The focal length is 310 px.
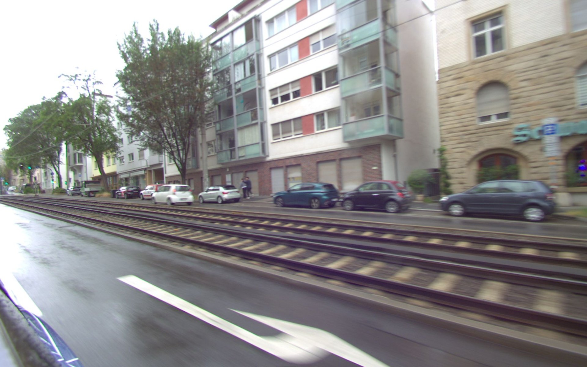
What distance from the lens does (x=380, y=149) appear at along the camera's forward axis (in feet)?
63.3

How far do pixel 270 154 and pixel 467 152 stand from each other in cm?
1471

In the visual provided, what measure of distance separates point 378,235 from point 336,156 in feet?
41.5

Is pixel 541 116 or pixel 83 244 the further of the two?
pixel 541 116

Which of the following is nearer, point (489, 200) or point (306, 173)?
point (489, 200)

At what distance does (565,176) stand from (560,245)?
941 centimetres

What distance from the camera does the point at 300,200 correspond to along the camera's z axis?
17414mm

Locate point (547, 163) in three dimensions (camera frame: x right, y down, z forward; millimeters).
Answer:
(11663, -841, 13746)

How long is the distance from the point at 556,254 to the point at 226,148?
89.4 feet

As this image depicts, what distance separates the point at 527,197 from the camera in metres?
10.7

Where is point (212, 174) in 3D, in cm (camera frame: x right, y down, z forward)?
(-792, -83, 3152)

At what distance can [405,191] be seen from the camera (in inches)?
562

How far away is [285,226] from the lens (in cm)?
1159

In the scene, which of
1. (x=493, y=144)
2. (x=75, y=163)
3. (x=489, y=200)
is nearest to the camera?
(x=489, y=200)

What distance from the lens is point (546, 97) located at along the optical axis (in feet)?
45.0

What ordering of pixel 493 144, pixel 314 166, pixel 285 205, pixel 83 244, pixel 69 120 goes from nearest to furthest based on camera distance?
pixel 83 244 < pixel 493 144 < pixel 285 205 < pixel 314 166 < pixel 69 120

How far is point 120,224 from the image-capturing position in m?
13.6

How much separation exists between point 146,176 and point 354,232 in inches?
1539

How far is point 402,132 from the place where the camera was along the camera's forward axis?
65.2ft

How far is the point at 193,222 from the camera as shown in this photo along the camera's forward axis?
513 inches

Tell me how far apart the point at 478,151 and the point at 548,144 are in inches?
106

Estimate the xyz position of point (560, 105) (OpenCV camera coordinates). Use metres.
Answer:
(11.93, -3.28, 13.41)

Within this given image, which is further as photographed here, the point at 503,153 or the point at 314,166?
the point at 314,166
